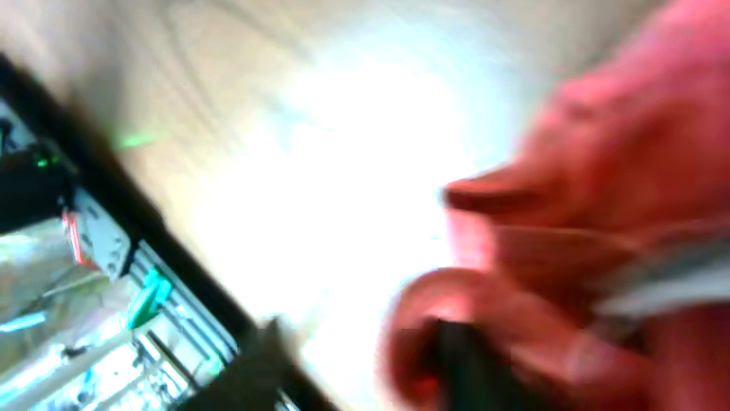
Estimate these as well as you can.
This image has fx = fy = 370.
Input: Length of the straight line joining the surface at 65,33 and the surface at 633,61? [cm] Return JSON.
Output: {"value_cm": 37.4}
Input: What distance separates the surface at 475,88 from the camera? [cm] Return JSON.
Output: {"value_cm": 16.8}
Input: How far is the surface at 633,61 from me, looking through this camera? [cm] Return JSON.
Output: {"value_cm": 13.3}
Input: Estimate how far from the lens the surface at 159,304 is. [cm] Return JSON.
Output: {"value_cm": 32.6}
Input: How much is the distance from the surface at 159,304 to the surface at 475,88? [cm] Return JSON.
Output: {"value_cm": 31.3}
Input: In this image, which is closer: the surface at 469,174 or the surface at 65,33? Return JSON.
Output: {"value": "surface at 469,174"}
